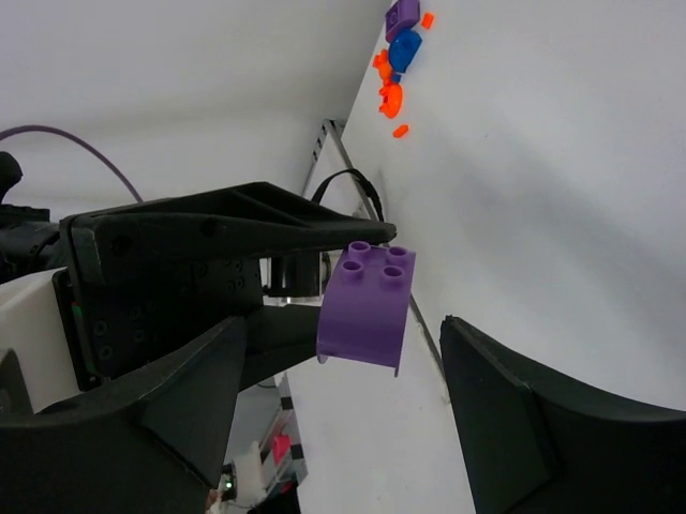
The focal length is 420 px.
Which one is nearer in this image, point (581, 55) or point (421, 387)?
point (581, 55)

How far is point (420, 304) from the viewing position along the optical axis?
0.516 metres

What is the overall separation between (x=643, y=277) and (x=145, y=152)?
77.3cm

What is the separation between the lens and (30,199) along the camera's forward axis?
772 millimetres

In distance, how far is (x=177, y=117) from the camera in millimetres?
726

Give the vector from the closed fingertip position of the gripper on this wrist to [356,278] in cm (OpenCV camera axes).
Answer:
(0.5, -1.5, 1.4)

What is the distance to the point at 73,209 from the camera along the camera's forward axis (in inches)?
31.93

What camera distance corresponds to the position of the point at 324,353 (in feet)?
0.534

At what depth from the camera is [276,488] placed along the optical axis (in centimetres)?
99.3

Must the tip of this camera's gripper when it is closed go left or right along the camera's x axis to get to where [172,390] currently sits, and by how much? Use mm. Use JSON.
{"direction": "left", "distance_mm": 33}

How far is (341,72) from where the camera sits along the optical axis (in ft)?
2.445

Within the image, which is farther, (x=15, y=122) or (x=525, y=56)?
(x=15, y=122)

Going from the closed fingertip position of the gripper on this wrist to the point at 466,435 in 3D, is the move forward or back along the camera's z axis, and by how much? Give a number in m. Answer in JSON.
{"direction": "back", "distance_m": 0.031}

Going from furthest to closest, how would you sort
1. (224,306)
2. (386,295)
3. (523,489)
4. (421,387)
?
1. (421,387)
2. (224,306)
3. (386,295)
4. (523,489)

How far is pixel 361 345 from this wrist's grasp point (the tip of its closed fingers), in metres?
0.012

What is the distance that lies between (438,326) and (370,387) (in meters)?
0.187

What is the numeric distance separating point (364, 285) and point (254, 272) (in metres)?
0.091

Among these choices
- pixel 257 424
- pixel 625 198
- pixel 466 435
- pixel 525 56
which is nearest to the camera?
pixel 466 435

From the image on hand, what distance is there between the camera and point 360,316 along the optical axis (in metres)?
0.154

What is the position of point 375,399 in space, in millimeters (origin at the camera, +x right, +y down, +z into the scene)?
(36, 197, 602)

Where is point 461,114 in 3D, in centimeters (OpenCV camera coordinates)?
(12.0, -16.1, 45.6)

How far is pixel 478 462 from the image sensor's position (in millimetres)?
109

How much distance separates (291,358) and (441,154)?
0.365m

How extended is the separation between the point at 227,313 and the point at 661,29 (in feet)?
1.078

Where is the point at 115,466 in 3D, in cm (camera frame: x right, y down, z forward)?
(-3.6, 3.2, 6.4)

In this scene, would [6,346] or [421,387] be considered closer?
[6,346]

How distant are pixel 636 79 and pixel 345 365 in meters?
0.546
